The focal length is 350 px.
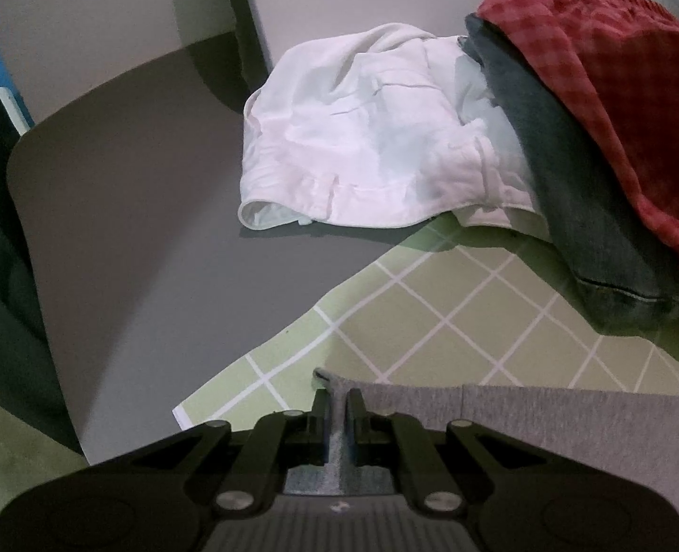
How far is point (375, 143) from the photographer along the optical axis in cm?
24.3

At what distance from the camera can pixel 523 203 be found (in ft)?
0.62

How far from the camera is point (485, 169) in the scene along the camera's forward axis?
19.1 centimetres

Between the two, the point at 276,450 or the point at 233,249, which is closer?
the point at 276,450

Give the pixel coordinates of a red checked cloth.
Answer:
[623, 89]

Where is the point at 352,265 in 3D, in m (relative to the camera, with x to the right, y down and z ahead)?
(0.008, -0.007, 0.213)

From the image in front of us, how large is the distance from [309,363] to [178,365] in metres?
0.08

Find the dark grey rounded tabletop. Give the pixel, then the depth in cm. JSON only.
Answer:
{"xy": [140, 206], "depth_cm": 27.3}

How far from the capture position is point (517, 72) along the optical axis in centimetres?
16.8

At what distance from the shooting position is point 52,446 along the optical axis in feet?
0.48

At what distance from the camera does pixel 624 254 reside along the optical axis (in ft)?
0.48

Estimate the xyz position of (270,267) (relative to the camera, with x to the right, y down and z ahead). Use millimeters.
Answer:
(-42, -5, 217)

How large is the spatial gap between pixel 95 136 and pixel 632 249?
0.46 m

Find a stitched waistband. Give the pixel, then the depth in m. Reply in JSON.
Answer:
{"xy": [372, 206], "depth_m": 0.224}

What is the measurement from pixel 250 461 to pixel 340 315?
0.13 meters

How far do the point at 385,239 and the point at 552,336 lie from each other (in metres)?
0.12

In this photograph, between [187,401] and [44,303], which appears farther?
[44,303]

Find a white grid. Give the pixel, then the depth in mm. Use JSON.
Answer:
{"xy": [433, 311], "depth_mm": 188}

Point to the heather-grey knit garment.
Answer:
(575, 424)

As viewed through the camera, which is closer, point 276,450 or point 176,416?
point 276,450

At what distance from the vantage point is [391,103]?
22.5 cm

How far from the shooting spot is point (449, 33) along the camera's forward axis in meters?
0.28

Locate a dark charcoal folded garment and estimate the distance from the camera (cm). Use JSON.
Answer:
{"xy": [575, 197], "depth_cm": 16.0}
